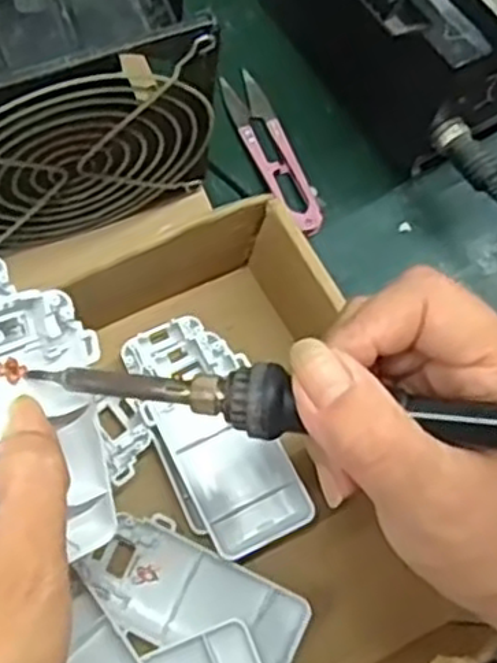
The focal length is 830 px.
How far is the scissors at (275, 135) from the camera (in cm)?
44.5
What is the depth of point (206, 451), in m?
0.368
